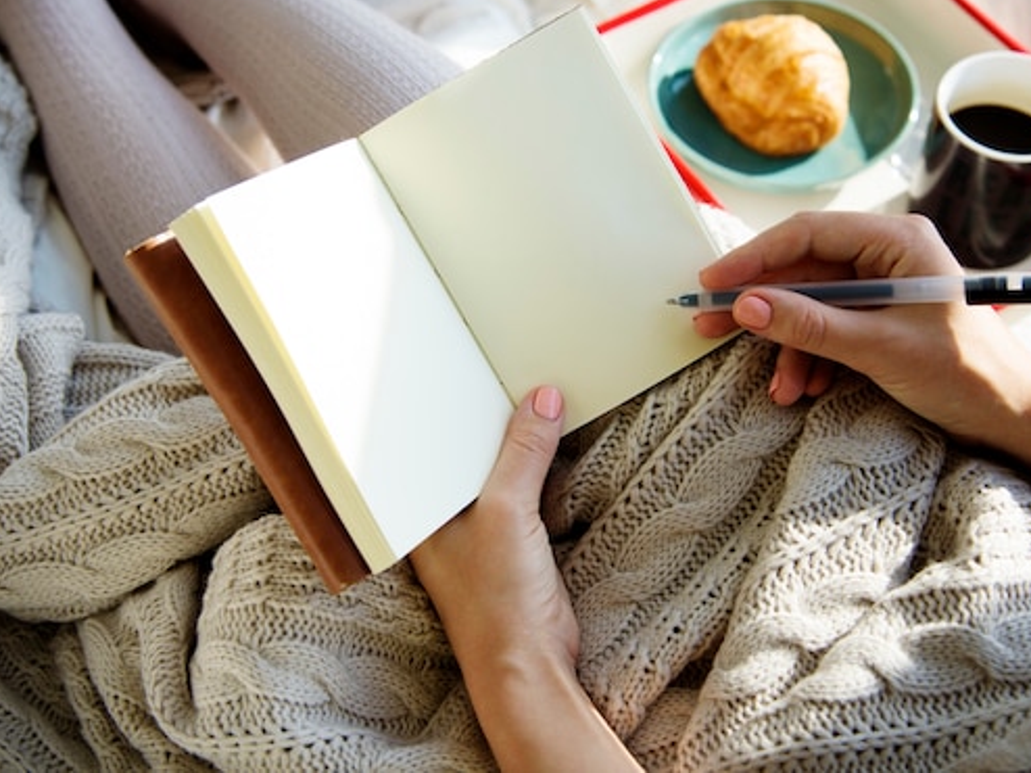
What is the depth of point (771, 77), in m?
0.82
